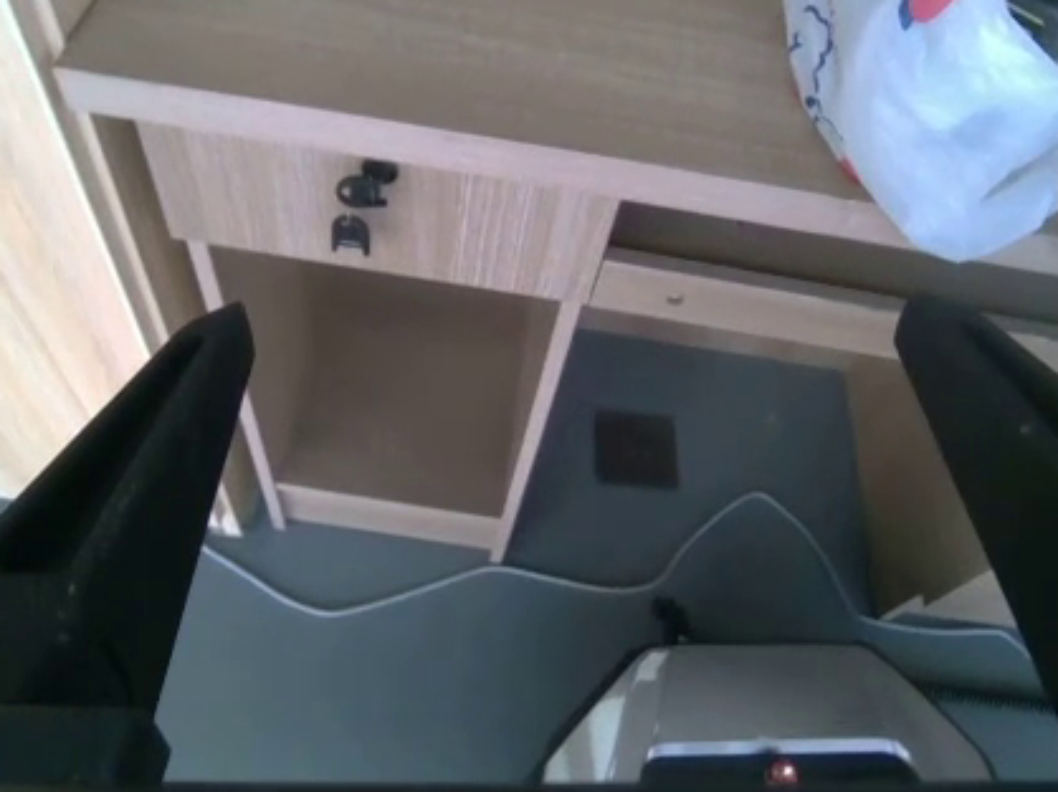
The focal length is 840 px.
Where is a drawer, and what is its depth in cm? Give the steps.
Location: (469, 231)
Endpoints: (157, 181), (602, 252)
Size in pixels = √((602 − 157)² + (252 − 181)²) = 451 px
Real size ≈ 28.5 cm
Distance = focal length × real size / size in pixels = 840 × 28.5 / 451 = 53.1 cm
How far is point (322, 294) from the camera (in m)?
1.026
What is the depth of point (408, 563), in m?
1.032
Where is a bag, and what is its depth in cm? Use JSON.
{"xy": [945, 107], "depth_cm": 37.7}
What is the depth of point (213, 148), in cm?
49.7
